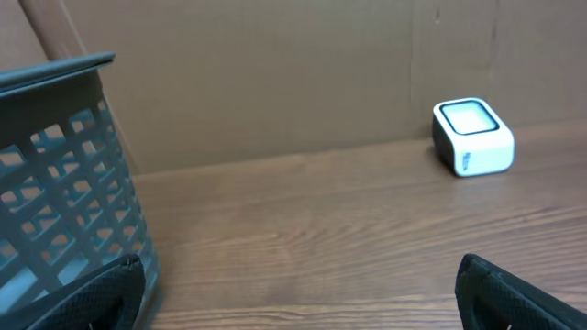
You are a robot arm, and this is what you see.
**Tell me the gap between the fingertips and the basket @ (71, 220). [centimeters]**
21.9 centimetres

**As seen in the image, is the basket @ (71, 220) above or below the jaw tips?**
above

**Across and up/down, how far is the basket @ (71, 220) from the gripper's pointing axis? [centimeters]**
left: 17.3 centimetres; down: 6.8 centimetres

